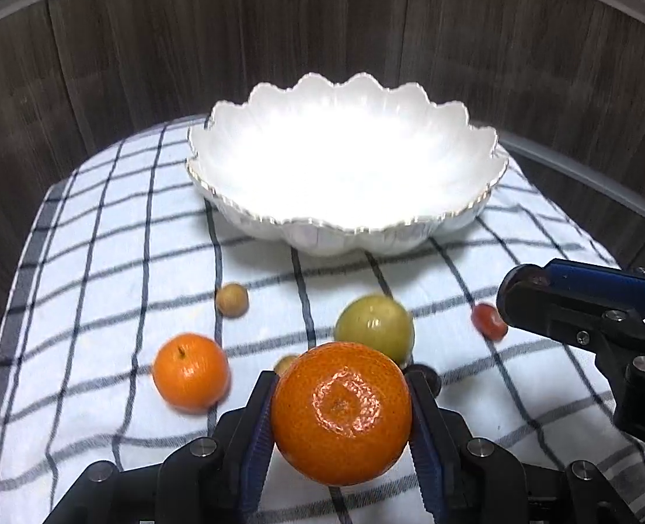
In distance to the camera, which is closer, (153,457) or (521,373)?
(153,457)

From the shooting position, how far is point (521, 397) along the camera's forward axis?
0.633ft

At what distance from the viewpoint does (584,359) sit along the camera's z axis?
0.207 m

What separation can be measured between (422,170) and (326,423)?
32.5cm

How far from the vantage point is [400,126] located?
1.282 feet

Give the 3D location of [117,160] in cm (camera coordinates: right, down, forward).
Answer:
(-27.0, -13.7, 40.4)

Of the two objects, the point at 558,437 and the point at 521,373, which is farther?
the point at 521,373

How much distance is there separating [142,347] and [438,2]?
0.658m

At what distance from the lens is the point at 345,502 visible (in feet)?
0.512

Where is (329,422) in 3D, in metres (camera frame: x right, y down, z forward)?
(0.002, 0.042, 0.088)

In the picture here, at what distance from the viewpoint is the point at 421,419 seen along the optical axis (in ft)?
0.292

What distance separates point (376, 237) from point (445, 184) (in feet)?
0.509

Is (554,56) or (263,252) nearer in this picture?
(263,252)

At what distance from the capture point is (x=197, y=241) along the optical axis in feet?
0.978

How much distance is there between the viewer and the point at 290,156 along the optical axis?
1.254 ft

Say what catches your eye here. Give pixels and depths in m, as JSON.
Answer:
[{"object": "large orange", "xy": [342, 413], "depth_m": 0.089}]

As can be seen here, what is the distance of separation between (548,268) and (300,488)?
0.540 ft

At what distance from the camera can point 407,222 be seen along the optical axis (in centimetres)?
20.8
